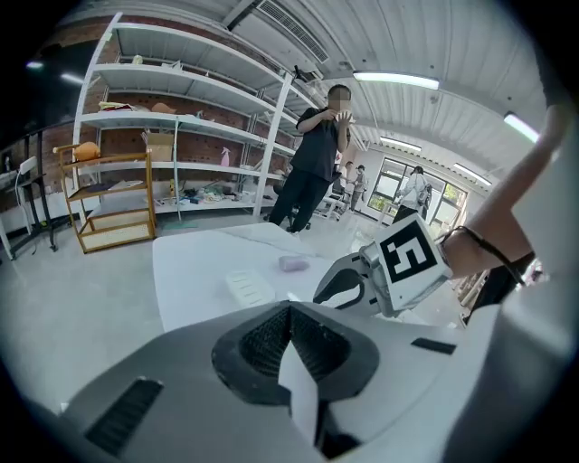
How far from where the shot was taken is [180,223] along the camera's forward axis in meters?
1.176

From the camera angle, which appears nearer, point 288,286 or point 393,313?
point 393,313

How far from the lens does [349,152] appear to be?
14.530ft

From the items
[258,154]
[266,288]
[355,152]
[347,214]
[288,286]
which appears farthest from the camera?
[355,152]

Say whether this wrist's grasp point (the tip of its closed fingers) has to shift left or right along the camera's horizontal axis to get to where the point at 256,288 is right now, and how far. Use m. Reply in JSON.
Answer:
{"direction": "left", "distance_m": 0.076}

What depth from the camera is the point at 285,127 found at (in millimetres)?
1903

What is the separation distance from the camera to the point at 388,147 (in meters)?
3.884

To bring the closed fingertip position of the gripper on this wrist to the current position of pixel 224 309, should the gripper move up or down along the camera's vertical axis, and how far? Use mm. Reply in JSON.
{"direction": "down", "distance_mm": 90}

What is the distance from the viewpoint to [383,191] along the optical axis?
14.963 feet

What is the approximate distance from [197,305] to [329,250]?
1515 mm

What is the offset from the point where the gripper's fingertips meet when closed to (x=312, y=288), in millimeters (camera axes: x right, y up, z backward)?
(58, -89, -234)

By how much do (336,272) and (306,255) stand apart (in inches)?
10.78

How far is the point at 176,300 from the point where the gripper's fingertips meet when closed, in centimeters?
25.0

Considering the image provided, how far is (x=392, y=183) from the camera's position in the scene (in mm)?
4284

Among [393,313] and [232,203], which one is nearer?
[393,313]

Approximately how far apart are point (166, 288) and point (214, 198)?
4.891 feet

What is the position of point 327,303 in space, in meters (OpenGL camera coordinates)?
(0.097, -0.170, -0.307)

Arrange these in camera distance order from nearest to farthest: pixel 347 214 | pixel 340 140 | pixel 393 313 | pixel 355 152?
pixel 393 313 < pixel 340 140 < pixel 347 214 < pixel 355 152

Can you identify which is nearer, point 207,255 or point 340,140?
point 207,255

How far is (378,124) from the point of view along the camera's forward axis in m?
2.696

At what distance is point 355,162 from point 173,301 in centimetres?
618.5

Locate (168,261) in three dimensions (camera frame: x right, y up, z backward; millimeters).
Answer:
(-298, -69, -275)

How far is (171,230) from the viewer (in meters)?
1.048

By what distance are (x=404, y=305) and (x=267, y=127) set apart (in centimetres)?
266.0

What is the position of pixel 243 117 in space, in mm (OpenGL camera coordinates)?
(-654, 1756, -1609)

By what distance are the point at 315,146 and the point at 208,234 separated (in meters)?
1.057

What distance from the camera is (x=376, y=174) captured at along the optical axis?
4.402 m
